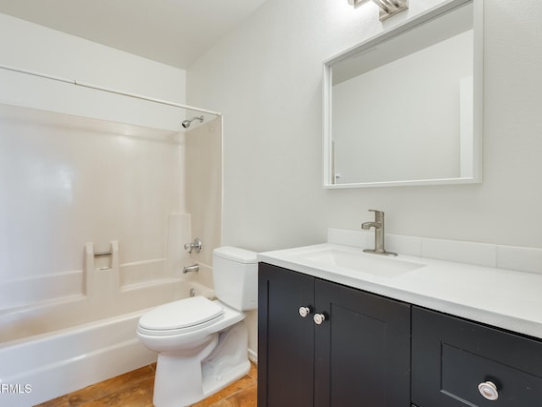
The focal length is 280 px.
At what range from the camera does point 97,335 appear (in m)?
1.70

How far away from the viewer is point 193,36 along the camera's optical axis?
88.2 inches

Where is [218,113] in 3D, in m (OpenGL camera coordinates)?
(-0.42, 0.72, -2.22)

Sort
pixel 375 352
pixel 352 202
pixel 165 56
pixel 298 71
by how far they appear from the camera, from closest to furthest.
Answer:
pixel 375 352
pixel 352 202
pixel 298 71
pixel 165 56

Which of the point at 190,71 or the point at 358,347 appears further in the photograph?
the point at 190,71

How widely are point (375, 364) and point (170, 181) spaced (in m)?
2.47

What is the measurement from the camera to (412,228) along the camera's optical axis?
3.77ft

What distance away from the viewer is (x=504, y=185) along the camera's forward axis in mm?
930

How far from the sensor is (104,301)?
2.24 m

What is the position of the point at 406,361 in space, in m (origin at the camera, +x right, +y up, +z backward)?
(0.34, -0.40, -0.70)

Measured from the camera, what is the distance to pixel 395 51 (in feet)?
4.00

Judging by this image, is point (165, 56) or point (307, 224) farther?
point (165, 56)

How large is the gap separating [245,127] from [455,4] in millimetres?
1322

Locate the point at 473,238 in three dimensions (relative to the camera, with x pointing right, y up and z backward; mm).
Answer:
(724, -126, -992)

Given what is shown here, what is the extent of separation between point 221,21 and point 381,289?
215cm

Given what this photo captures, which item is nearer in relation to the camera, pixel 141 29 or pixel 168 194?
pixel 141 29

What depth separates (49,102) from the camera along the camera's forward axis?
7.08 feet

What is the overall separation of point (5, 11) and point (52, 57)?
35cm

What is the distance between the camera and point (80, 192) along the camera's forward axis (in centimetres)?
227

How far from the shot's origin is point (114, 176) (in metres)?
2.43

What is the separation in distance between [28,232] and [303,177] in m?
2.11

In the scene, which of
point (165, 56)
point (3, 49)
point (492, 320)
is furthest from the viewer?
point (165, 56)

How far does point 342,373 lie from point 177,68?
2933 millimetres
